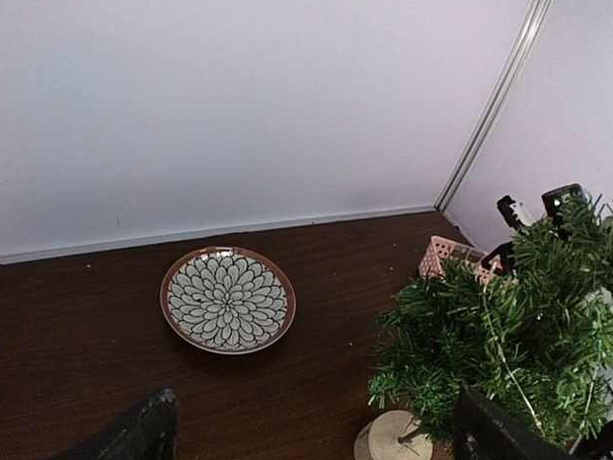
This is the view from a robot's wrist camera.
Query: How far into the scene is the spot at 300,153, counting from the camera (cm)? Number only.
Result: 63.5
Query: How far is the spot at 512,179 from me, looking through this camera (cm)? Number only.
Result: 76.6
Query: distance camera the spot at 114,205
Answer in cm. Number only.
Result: 51.8
